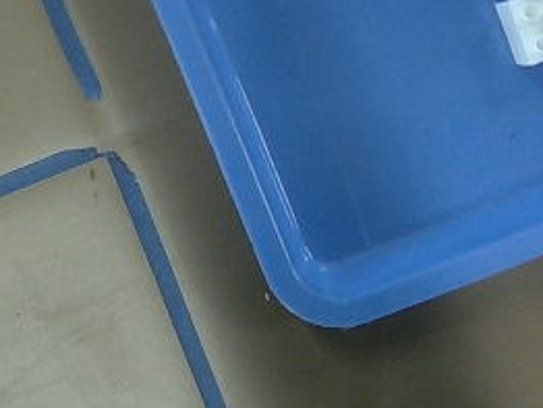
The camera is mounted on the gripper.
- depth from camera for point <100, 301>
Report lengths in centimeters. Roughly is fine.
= 49
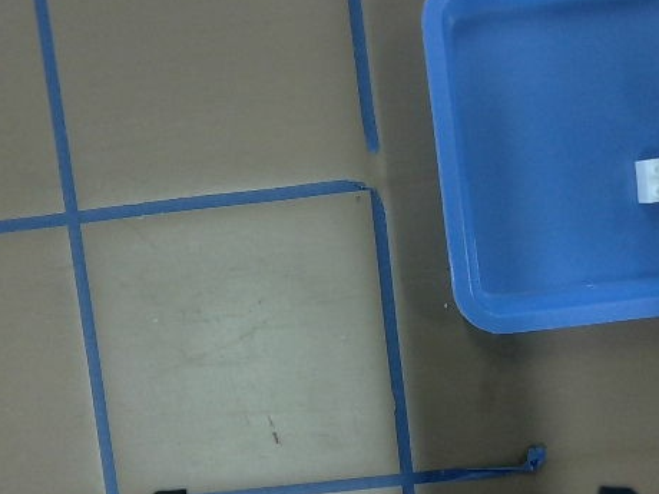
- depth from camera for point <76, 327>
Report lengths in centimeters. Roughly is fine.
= 54
